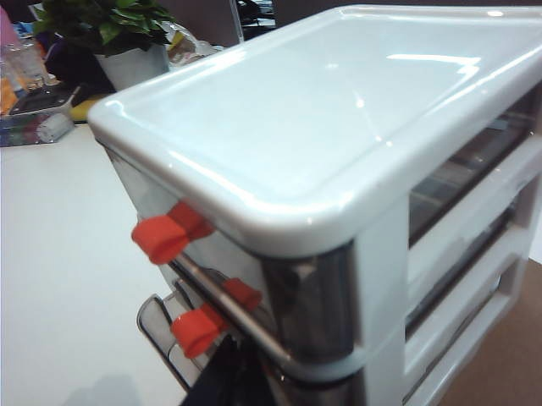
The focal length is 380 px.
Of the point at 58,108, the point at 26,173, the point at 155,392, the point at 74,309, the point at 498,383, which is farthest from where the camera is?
the point at 58,108

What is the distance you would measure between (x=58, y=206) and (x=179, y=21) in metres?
0.837

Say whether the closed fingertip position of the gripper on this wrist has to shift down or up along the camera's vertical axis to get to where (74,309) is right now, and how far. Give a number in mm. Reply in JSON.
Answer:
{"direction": "down", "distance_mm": 79}

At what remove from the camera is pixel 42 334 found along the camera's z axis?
1.294 ft

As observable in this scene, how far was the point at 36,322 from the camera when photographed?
0.409 meters

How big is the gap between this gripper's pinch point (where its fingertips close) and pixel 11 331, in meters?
0.422

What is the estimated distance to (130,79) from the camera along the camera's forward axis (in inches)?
31.81

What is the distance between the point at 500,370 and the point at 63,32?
0.866 metres

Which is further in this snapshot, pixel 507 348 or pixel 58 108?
pixel 58 108

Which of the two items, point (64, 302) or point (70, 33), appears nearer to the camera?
point (64, 302)

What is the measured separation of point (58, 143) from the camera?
0.799 meters

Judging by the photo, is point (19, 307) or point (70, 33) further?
point (70, 33)

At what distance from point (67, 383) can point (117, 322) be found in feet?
0.218

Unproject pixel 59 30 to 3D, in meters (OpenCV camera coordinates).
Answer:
(-0.419, -0.333, 0.748)

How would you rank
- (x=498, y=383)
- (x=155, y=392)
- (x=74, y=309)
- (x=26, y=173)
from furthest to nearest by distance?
(x=26, y=173) → (x=74, y=309) → (x=155, y=392) → (x=498, y=383)

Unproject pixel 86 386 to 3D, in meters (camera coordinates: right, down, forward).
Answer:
(-0.166, 0.162, 0.339)

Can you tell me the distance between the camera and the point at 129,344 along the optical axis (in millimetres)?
366

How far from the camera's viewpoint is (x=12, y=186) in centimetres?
67.7

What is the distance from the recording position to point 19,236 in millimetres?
547

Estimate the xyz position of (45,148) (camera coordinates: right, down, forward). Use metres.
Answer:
(-0.471, -0.109, 0.790)

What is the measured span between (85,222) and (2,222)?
5.89 inches

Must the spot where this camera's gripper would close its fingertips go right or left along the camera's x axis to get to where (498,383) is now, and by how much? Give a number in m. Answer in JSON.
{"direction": "right", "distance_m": 0.122}

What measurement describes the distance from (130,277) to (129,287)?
0.014 m

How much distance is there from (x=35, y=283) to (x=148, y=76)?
507mm

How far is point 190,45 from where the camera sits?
3.557 feet

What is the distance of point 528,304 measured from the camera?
226 mm

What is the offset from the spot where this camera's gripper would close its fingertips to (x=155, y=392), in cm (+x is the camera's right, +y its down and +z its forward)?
(-9.2, 12.2, 22.7)
